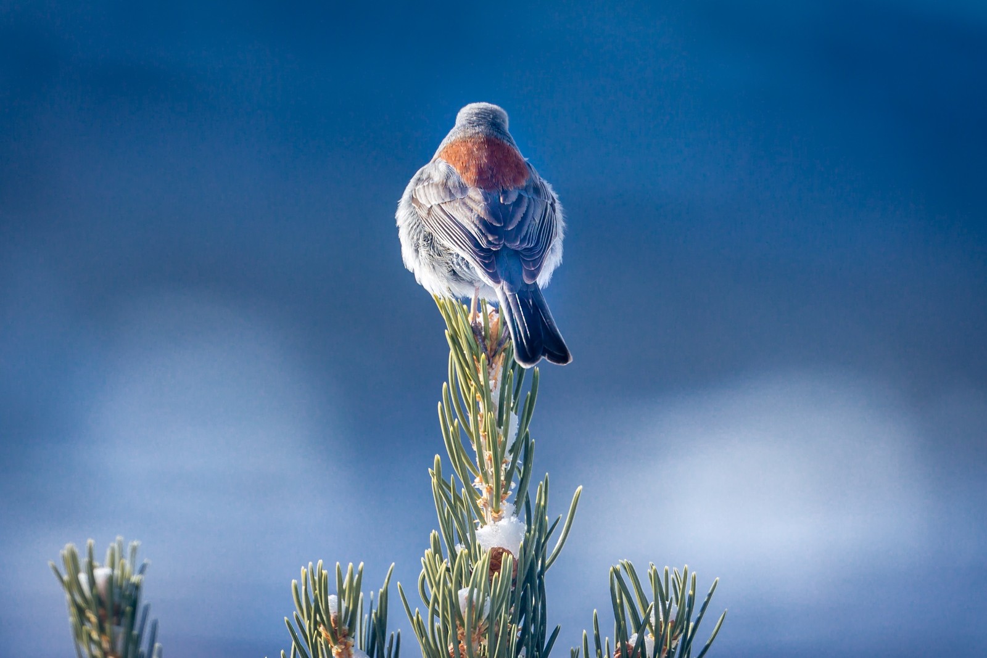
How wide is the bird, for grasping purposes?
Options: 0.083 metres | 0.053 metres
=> 0.083 metres
